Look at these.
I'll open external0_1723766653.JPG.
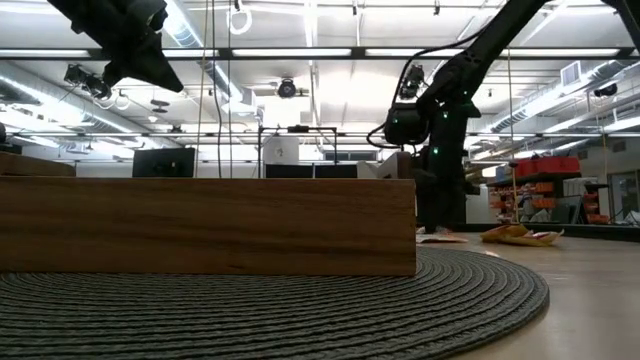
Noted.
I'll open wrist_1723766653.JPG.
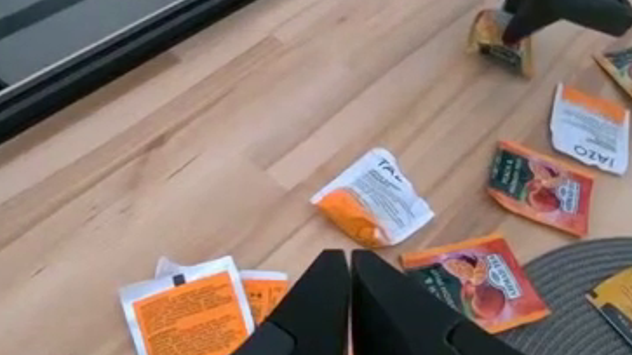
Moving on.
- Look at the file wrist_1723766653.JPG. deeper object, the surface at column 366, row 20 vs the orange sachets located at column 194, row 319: the surface at column 366, row 20
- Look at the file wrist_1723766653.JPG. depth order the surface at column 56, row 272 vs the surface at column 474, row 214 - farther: the surface at column 474, row 214
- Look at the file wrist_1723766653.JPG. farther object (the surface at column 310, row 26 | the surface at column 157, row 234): the surface at column 310, row 26
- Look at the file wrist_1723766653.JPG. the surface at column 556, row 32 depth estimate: 54 centimeters
